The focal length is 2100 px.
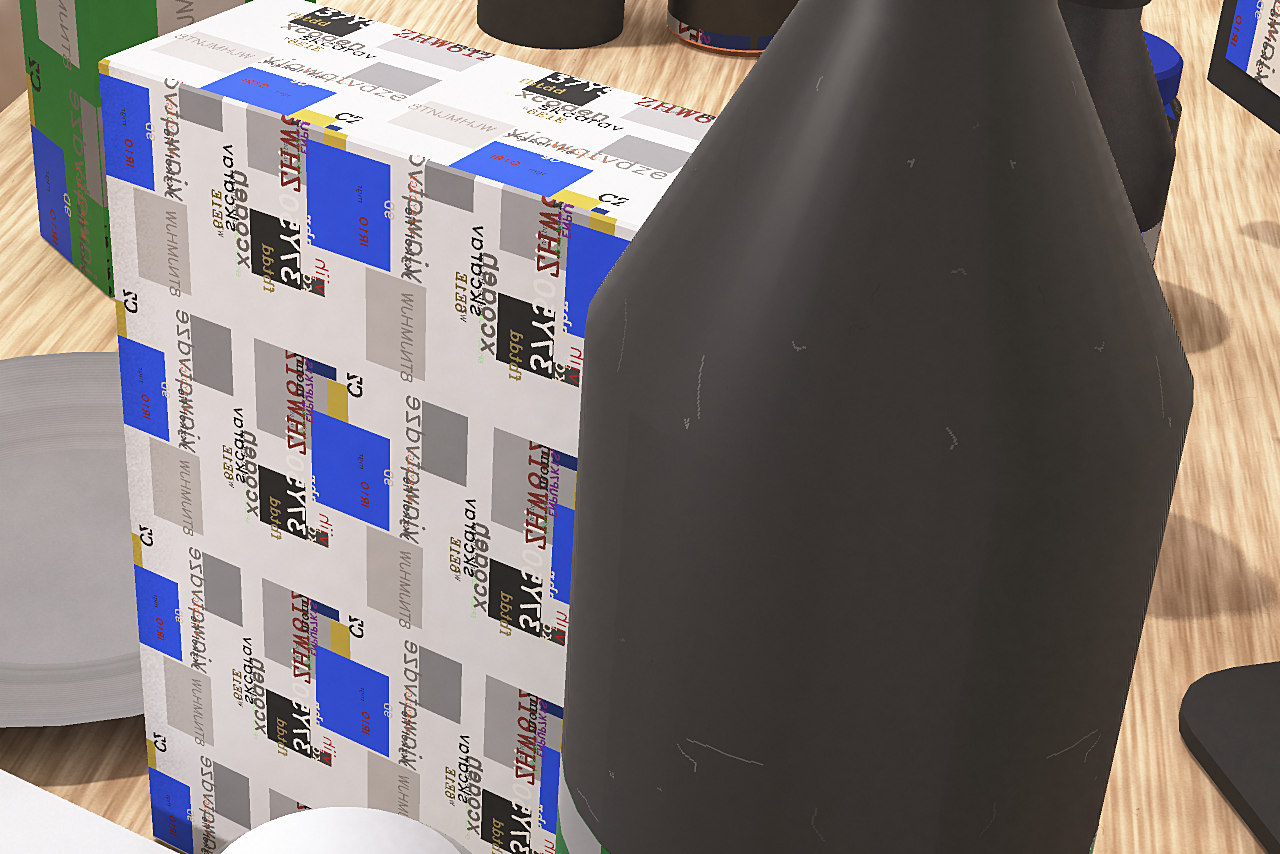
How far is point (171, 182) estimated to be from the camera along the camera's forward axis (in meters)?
0.440

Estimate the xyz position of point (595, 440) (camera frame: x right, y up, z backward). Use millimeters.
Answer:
(-6, -2, -298)

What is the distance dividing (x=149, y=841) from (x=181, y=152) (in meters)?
0.171

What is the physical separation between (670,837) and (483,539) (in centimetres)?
13.7

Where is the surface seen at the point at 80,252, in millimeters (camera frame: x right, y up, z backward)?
(-215, 67, -810)

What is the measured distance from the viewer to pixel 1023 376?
269 millimetres

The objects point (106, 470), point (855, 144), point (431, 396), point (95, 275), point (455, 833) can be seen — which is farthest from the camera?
point (95, 275)

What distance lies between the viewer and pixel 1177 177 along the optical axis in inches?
38.07

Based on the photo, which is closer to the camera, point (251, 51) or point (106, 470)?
point (251, 51)

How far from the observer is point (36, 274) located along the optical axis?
31.97 inches

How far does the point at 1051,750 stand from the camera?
298 millimetres

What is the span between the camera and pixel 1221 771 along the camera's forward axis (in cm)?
58.3

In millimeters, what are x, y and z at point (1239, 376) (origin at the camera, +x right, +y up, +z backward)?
(229, 19, -802)

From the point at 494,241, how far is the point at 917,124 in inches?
5.85

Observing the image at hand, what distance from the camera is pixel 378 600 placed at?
460 mm

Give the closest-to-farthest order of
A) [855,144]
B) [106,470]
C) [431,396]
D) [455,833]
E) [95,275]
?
1. [855,144]
2. [431,396]
3. [455,833]
4. [106,470]
5. [95,275]

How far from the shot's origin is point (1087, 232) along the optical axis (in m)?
0.275

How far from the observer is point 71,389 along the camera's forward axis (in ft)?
2.341

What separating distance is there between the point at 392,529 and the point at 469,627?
0.027m

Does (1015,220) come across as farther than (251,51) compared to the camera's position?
No

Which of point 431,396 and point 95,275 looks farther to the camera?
point 95,275

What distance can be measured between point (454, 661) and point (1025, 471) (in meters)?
0.211

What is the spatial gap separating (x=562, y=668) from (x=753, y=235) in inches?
7.21
